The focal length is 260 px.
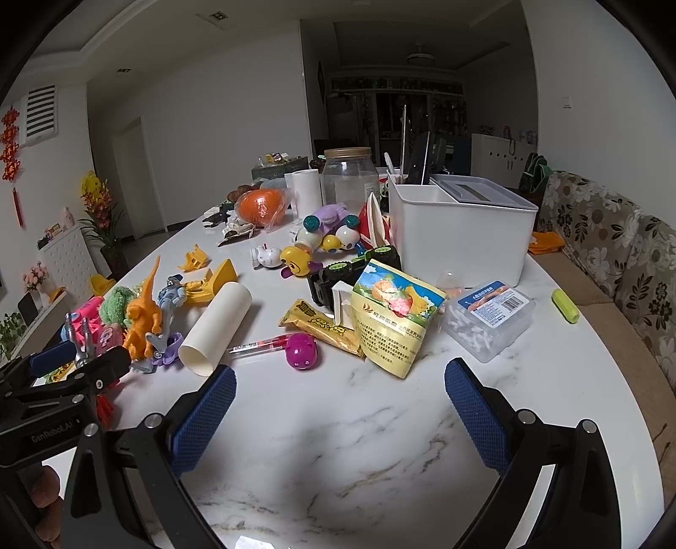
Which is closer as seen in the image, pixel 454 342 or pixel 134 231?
pixel 454 342

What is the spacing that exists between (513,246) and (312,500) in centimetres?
29.9

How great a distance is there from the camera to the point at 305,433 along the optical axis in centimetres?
15.9

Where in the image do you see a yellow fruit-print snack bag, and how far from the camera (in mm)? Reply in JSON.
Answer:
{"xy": [392, 320], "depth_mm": 191}

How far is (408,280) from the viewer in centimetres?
19.9

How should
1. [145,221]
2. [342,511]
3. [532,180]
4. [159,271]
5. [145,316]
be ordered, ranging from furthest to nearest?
[145,221] > [532,180] > [159,271] > [145,316] > [342,511]

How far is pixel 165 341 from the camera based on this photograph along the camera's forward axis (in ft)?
0.65

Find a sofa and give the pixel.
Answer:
[612, 262]

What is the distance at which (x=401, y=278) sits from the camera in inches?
7.92

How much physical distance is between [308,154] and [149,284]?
9.590ft

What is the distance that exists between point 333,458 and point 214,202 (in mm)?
3467

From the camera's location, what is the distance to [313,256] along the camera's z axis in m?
0.37

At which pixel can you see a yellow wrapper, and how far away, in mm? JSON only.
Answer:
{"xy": [320, 330], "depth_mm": 221}

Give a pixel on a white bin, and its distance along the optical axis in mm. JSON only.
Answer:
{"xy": [460, 228], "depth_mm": 235}

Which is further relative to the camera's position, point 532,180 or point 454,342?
point 532,180

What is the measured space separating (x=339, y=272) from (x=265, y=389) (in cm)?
12.3

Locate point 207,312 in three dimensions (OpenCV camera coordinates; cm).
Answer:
(-12.7, 2.0, 22.2)

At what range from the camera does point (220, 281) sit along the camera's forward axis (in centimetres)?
29.9

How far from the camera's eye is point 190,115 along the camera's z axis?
220.3 cm

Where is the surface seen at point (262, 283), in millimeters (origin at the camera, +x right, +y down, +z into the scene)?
(-103, -11, 329)

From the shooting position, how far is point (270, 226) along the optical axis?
1.580ft
